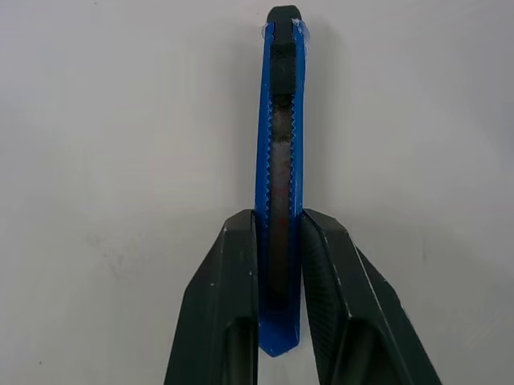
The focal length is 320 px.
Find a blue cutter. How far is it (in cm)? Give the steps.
Location: (279, 160)
Endpoints: (255, 180), (302, 181)
Size in the image = √((302 - 255)² + (181 - 180)²) = 47 px
Actual size ≈ 1.4 cm
Depth = focal length · actual size / size in the image = 320 · 1.4 / 47 = 9.5 cm
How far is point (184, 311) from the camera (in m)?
0.06
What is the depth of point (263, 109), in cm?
10.0
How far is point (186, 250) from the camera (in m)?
0.10
